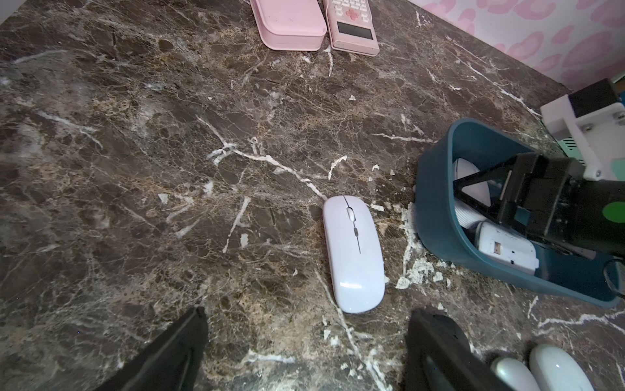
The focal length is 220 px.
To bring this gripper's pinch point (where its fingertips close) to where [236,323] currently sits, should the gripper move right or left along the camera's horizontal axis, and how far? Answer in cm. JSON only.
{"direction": "left", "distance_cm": 6.0}

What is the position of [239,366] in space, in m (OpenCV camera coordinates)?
(-0.054, 0.133, 0.181)

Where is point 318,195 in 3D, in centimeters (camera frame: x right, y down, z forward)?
(1.4, 0.1, 25.0)

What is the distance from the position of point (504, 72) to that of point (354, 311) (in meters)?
0.556

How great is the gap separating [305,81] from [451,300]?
12.31 inches

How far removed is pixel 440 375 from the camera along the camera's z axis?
0.079 m

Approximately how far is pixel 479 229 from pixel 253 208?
0.243 m

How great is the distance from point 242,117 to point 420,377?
0.255m

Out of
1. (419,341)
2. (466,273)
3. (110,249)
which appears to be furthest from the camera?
(466,273)

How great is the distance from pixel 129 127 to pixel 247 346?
223 millimetres

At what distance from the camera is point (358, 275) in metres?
0.208

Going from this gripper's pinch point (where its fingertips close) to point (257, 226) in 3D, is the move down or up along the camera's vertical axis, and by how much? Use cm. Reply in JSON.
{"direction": "up", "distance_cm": 2.0}

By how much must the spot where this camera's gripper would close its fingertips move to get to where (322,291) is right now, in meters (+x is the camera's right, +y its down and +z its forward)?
(0.017, 0.040, 0.124)

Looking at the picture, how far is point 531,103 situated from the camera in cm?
44.1

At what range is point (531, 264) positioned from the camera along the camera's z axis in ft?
0.782

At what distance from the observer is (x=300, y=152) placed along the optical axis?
0.260 metres

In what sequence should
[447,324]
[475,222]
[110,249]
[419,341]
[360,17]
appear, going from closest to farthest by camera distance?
[419,341], [110,249], [447,324], [475,222], [360,17]

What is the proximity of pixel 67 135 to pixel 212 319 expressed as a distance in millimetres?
204

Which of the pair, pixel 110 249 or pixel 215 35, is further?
pixel 215 35

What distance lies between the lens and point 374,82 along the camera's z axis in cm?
33.3

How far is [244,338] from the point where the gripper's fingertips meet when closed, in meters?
0.125

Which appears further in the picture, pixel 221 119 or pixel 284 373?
pixel 221 119

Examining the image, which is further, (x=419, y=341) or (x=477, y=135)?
(x=477, y=135)

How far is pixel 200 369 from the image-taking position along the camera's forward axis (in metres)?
0.173

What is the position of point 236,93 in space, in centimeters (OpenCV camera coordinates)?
(-8.2, -11.3, 26.1)

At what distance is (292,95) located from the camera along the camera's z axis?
28.3 centimetres

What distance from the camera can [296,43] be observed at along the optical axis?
0.294 meters
